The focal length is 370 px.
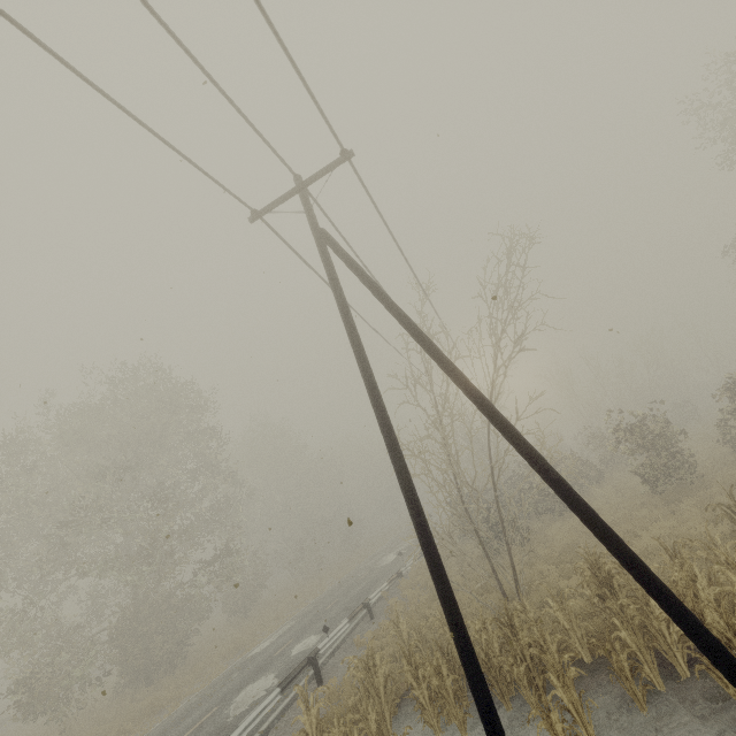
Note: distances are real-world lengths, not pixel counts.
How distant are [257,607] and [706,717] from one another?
113 ft

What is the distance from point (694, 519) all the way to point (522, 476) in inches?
501

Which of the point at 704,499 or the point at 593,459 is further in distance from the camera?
the point at 593,459

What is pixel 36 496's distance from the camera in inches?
749

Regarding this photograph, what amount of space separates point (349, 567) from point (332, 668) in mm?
23208

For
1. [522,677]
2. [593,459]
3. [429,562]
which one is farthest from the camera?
[593,459]

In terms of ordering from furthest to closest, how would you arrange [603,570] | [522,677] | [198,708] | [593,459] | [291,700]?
[593,459] → [198,708] → [291,700] → [603,570] → [522,677]

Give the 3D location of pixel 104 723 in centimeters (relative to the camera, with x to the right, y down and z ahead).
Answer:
(-1246, 1680, 1738)

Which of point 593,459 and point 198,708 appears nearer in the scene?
point 198,708

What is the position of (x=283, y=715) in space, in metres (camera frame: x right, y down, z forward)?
(-2.57, 10.57, 11.18)

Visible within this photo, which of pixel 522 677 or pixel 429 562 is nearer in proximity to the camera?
pixel 429 562

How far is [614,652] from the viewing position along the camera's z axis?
6.65 m

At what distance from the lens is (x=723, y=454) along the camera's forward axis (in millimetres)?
18500

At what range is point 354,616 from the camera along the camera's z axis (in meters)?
16.3

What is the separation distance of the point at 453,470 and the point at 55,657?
20944 mm

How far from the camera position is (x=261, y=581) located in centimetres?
3180

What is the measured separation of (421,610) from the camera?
46.8ft

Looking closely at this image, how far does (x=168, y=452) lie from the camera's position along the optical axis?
2592 centimetres
